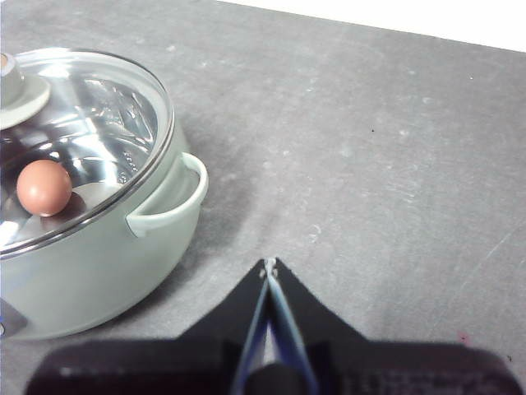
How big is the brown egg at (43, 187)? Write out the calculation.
True size ≈ 5.1 cm
Opposite edges: (43, 160), (43, 216)
Size in the image = 216 - 160 = 56 px
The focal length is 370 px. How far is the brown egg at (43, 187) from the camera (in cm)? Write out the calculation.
Distance = focal length · true size / size in the image = 370 · 5.1 / 56 = 33.7 cm
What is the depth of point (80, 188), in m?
0.41
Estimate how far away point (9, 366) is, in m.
0.31
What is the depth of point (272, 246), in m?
0.38
